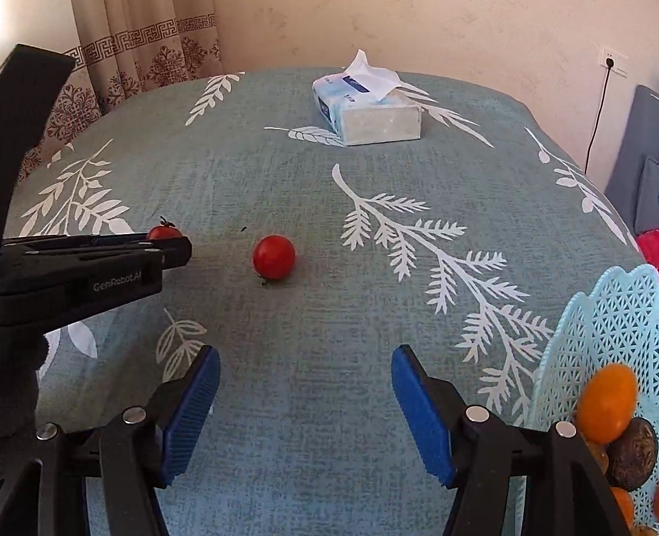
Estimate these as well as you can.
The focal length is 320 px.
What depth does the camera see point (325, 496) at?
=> roughly 115 millimeters
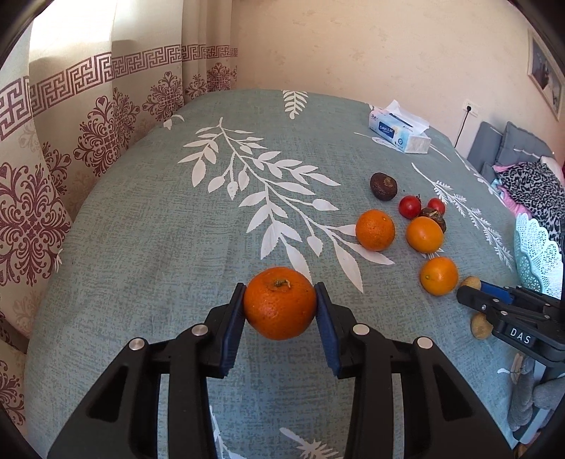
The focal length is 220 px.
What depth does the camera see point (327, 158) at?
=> roughly 298 millimeters
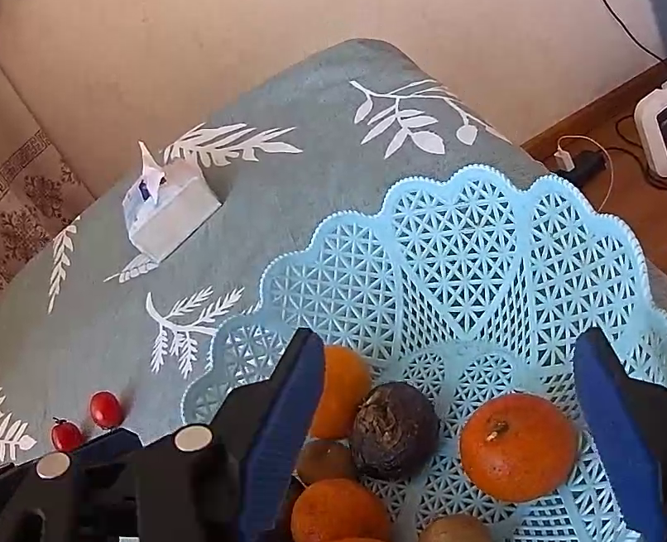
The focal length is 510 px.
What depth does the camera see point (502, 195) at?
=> roughly 200 millimeters
